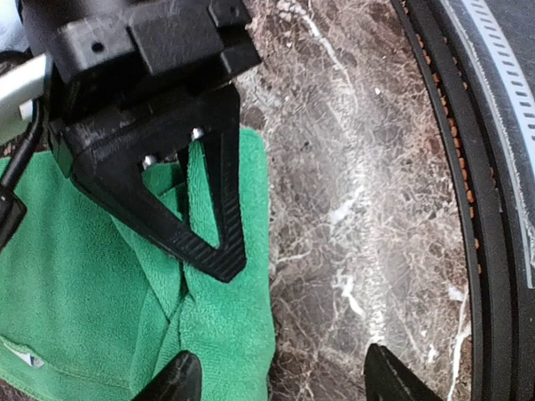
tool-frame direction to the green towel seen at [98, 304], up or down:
Down.
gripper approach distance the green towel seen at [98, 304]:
4.5 cm.
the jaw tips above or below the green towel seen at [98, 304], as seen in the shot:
Below.
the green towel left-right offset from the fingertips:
10.2 cm left.
